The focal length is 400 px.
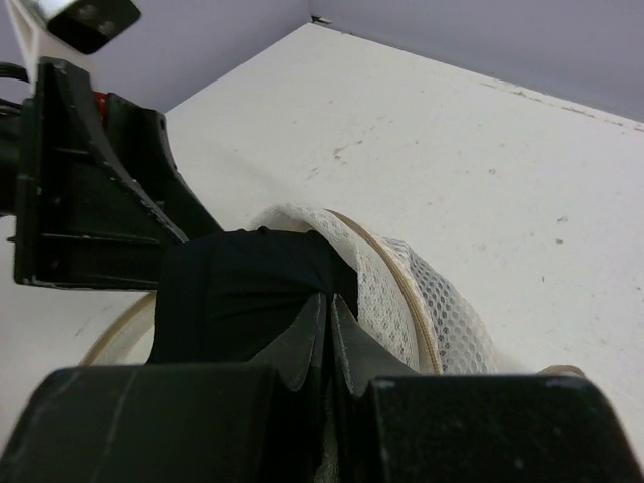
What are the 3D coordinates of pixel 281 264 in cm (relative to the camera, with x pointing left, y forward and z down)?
(1.9, 15.8, 0.6)

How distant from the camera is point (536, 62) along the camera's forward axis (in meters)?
0.508

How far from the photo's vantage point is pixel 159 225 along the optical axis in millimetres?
187

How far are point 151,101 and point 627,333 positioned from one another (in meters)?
0.683

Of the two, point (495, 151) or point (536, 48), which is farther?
point (536, 48)

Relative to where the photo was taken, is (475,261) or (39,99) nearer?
(39,99)

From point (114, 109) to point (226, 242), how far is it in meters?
0.128

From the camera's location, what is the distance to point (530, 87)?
0.512 meters

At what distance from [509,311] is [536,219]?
10.8cm

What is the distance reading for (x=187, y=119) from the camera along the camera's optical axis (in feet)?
1.956

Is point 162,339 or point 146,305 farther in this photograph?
point 146,305

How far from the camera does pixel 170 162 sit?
0.877 feet

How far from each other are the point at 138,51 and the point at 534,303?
2.043ft

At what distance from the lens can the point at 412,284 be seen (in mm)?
139

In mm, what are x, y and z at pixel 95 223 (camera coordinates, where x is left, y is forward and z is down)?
(110, 183, -11)

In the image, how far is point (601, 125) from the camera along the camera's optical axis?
1.465ft

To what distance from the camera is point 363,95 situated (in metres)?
0.556

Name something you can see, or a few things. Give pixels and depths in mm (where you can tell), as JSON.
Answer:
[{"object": "mesh", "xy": [433, 303]}, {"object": "bra", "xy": [236, 292], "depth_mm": 156}]
